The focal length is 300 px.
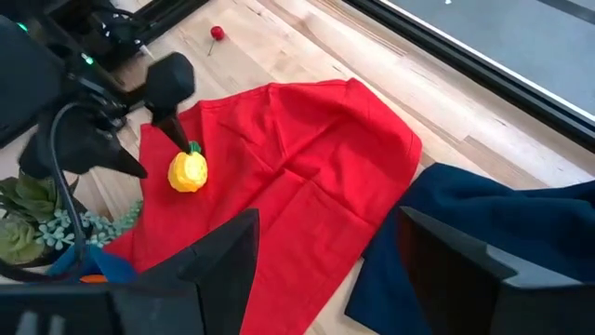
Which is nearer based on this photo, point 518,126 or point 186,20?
point 518,126

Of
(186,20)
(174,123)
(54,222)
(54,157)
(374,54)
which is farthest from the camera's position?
(186,20)

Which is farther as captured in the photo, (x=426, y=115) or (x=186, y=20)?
(x=186, y=20)

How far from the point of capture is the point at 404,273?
319mm

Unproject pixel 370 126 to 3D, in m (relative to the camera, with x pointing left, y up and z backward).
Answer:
(-0.084, 0.053, -0.381)

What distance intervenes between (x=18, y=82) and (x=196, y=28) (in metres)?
0.42

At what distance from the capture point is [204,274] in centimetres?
6.1

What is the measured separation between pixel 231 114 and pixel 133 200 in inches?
7.36

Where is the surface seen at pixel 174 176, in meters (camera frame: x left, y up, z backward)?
(0.164, -0.011, -0.383)

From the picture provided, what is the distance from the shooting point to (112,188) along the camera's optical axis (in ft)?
1.46

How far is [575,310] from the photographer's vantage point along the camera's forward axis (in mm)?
44

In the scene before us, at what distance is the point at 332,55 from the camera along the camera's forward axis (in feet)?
1.54

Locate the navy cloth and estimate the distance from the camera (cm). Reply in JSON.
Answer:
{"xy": [483, 214], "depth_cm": 30.8}

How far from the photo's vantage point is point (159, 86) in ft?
0.92

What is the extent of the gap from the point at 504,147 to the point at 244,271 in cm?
38.2

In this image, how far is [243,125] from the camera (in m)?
0.44

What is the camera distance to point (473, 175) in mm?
336

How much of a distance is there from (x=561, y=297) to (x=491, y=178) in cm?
35.3
